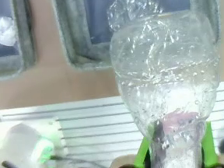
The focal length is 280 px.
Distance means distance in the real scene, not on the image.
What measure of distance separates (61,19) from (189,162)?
1.412 feet

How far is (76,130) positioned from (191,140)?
2.371 feet

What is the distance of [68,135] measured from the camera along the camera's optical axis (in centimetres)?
82.3

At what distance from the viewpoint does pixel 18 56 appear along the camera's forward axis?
1.943 feet

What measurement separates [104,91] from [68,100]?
8.3 cm

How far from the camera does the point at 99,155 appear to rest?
83.3cm

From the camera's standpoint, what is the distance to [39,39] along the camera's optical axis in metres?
0.584

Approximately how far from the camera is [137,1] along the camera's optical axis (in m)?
0.516

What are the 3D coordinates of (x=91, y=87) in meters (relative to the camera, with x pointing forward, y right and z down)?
(0.610, -0.045, 0.008)

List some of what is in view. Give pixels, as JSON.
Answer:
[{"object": "plastic cup", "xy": [131, 12]}]

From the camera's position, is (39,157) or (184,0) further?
(39,157)

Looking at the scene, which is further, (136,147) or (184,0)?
(136,147)

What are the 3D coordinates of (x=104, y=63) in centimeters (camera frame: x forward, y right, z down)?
(51.7, -1.4, -3.8)

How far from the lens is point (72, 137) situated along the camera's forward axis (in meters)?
0.824

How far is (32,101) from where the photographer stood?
2.090 ft

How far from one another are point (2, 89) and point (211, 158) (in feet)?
1.980

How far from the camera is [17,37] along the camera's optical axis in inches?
19.65
